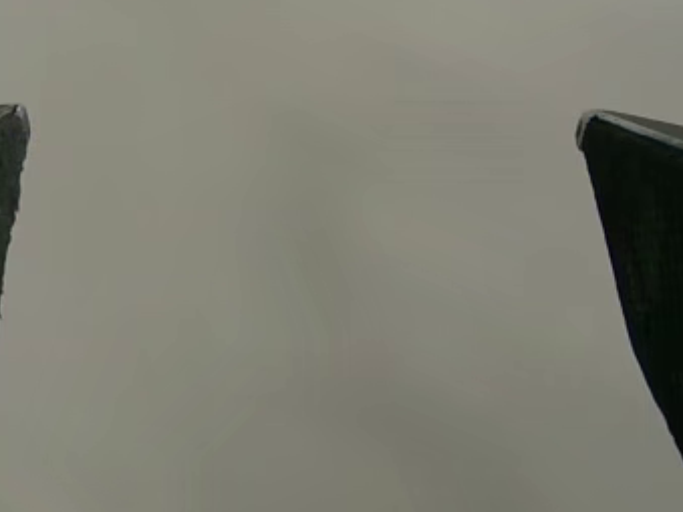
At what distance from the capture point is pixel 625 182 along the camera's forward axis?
9.2cm

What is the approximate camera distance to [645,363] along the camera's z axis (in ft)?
0.29

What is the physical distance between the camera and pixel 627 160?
0.09 metres

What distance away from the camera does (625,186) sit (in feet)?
0.30

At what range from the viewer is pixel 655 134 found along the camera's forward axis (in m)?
0.09
